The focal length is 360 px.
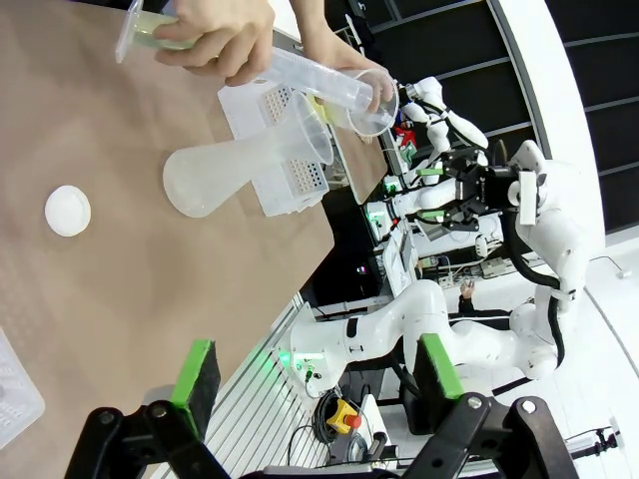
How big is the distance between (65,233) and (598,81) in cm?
517.2

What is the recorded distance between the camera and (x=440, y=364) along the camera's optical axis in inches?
4.87

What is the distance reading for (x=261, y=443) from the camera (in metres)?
0.705

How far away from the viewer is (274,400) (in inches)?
31.29

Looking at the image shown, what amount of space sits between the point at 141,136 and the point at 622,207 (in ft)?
17.868

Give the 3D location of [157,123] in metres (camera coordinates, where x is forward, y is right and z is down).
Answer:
(0.473, -0.236, -0.180)

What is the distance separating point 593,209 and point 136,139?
5.178 m

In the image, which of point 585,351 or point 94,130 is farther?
point 585,351

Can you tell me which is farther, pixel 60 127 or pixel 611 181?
pixel 611 181

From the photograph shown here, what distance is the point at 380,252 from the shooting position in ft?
6.247

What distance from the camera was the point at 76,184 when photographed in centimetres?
33.3

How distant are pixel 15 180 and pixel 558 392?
337.9 cm

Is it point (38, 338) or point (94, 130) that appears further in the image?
point (94, 130)

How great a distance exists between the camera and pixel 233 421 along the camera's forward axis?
652mm

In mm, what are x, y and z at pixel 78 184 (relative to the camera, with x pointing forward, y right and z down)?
(335, -266, -69)

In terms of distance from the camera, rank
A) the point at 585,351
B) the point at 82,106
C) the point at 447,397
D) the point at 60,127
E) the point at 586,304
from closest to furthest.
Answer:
1. the point at 447,397
2. the point at 60,127
3. the point at 82,106
4. the point at 585,351
5. the point at 586,304

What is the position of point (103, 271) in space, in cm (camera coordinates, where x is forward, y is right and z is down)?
(34.6, -23.5, 2.8)

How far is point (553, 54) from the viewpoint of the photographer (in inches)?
129.63

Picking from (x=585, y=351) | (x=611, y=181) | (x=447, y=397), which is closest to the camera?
(x=447, y=397)

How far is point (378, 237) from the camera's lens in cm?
194.2

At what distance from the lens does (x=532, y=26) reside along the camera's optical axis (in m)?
3.246

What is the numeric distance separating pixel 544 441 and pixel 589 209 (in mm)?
5186

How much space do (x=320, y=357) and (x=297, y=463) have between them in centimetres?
28.7
